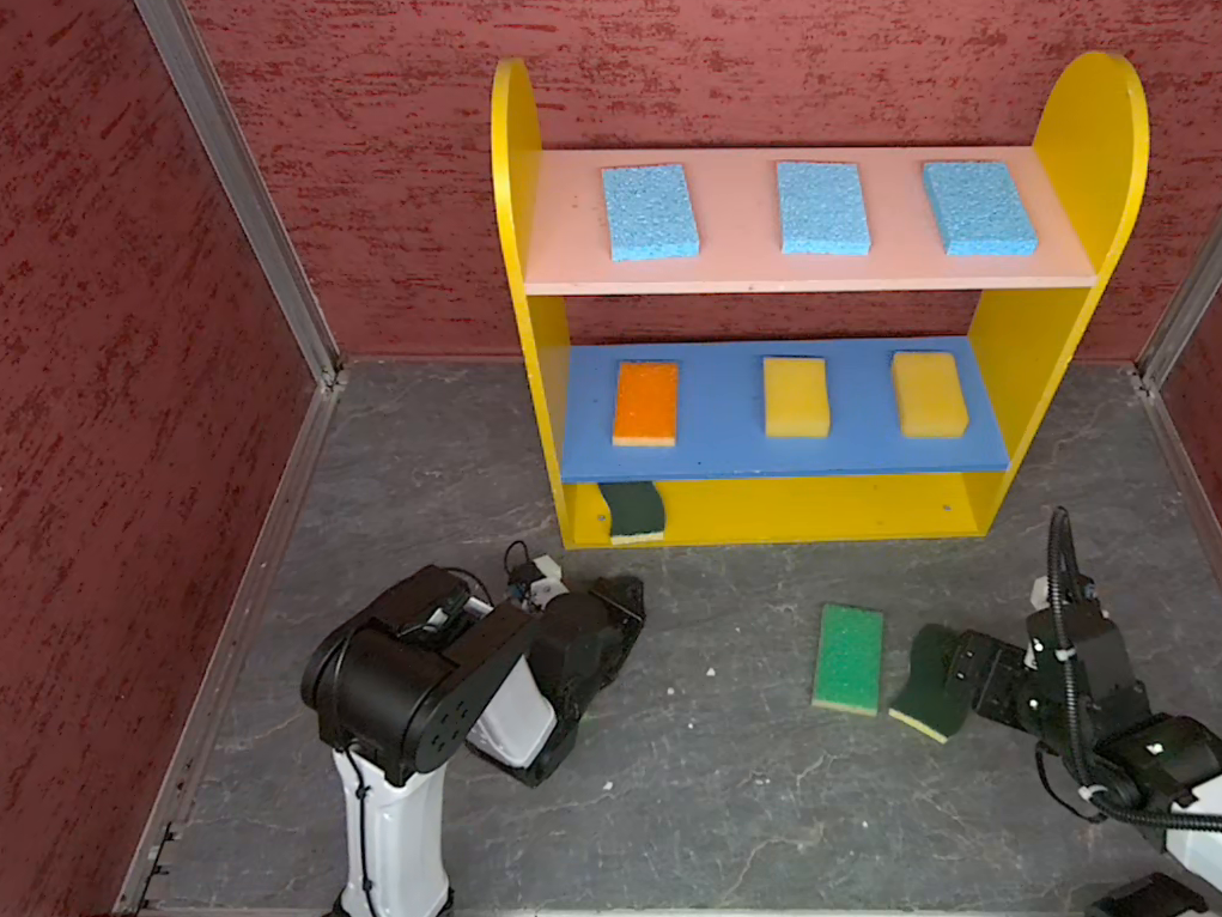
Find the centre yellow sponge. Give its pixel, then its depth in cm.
(928, 390), 98.4 cm
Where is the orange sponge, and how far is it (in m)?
(648, 394), 0.985 m
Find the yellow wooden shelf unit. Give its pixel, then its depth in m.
(788, 344), 1.031 m
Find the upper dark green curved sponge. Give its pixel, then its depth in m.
(935, 700), 0.917 m
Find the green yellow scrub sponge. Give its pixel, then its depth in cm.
(849, 674), 92.6 cm
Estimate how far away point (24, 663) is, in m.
0.718
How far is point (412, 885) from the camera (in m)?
0.625
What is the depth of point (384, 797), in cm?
55.3
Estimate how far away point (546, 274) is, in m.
0.736
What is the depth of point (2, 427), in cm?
70.0
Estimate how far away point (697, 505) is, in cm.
105.3
